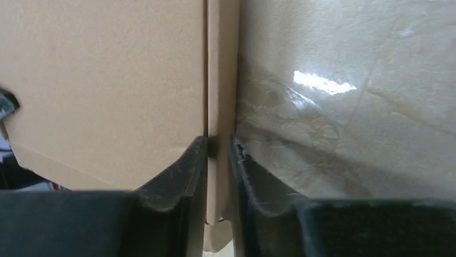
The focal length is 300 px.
Tell me whether the box at <117, 64> sits left of the fingers. Yes or no? yes
The box at <117, 64> — how far ahead of the fingertips along the approach axis? A rough figure will do. Write numbers in words. two inches
